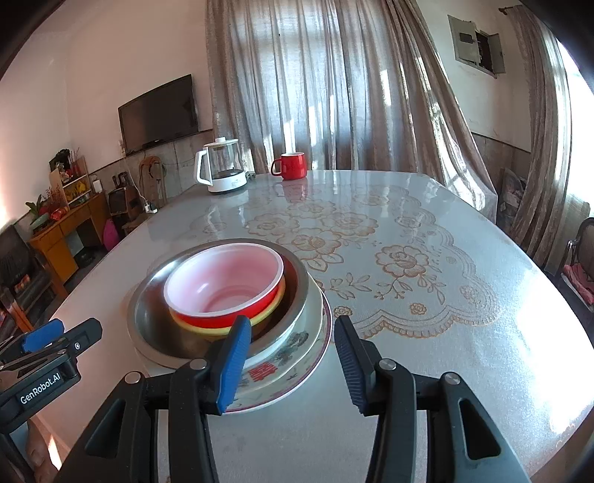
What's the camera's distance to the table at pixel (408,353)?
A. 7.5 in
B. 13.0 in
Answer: A.
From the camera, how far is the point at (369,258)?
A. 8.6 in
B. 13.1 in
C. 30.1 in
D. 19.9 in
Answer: B.
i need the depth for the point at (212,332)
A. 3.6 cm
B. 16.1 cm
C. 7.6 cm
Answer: B.
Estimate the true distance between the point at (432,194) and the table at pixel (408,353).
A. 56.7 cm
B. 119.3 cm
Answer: A.
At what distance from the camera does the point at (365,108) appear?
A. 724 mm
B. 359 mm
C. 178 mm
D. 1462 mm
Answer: D.
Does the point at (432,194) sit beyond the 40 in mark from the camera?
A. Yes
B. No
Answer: B.
